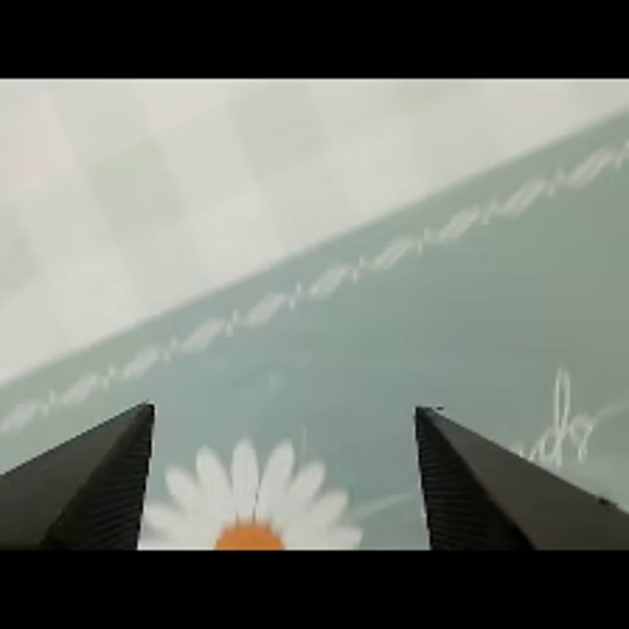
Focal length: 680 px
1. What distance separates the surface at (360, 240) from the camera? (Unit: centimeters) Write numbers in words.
Thirty-four centimetres
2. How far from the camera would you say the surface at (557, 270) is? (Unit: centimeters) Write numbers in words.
Thirty-four centimetres
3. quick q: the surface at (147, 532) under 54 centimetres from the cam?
Yep
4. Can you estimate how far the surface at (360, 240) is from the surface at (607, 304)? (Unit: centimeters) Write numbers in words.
Thirteen centimetres
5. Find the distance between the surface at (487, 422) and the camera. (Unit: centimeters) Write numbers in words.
Thirty-five centimetres
